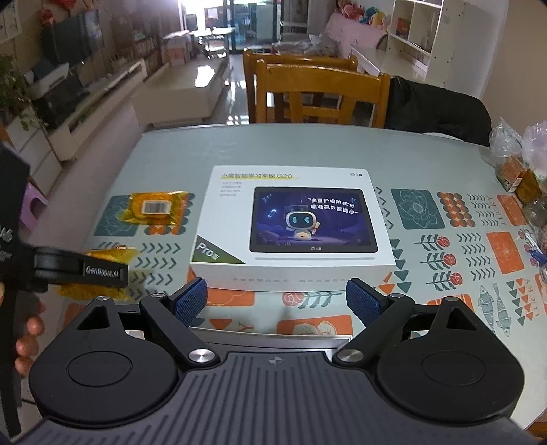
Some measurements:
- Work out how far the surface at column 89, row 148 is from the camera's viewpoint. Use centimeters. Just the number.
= 188.9
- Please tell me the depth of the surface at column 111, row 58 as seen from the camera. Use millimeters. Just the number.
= 2407
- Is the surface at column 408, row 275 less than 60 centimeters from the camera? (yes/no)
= yes
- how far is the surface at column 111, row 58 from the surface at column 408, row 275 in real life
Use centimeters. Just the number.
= 397.3
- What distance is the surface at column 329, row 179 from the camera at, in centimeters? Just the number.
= 37.6
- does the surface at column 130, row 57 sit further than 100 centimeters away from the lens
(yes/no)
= yes
